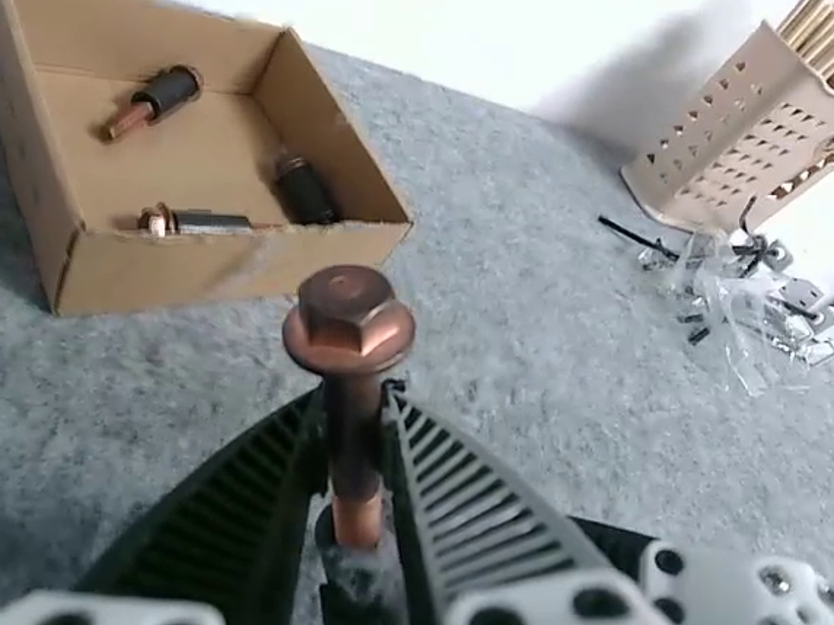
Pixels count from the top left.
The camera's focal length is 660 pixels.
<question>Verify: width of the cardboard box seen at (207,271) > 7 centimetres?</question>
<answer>Yes.</answer>
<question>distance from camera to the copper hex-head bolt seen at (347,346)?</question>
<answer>10 centimetres.</answer>
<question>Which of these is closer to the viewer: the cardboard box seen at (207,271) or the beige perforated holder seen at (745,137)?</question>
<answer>The cardboard box.</answer>
